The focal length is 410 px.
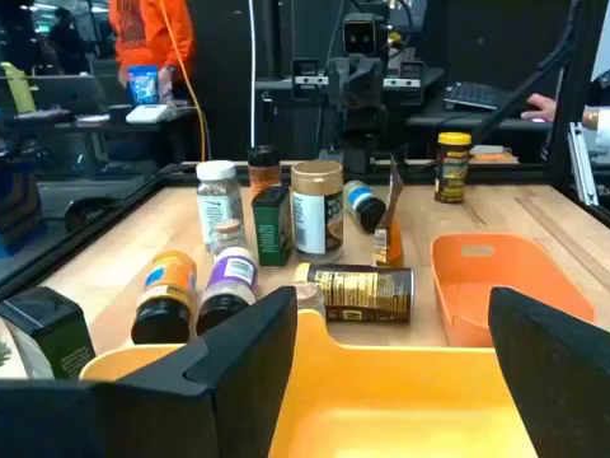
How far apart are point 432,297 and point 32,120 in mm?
2297

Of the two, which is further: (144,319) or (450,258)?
(450,258)

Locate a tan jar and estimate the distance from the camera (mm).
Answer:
(318, 208), 455 mm

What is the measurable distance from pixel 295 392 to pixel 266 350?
0.22 metres

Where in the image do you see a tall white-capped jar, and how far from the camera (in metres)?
[217, 199], 0.494 metres

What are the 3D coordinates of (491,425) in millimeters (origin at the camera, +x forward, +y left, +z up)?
(257, -122, -129)

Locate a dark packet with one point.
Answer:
(389, 239)

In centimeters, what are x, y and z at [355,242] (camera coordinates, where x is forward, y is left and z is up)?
(53.2, -6.6, -1.7)

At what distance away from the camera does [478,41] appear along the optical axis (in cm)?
243.6

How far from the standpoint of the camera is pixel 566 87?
0.64 metres

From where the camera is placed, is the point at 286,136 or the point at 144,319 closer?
the point at 144,319

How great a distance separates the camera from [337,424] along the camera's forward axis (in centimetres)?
27.8

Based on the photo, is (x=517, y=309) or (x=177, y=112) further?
(x=177, y=112)

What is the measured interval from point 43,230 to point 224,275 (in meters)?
2.95

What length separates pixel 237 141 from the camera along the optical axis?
2.61 meters

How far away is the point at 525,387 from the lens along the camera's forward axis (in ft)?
0.26

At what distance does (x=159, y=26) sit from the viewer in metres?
2.39

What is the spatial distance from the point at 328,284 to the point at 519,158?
0.82m

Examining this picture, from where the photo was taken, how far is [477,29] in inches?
95.03

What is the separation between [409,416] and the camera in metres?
0.27
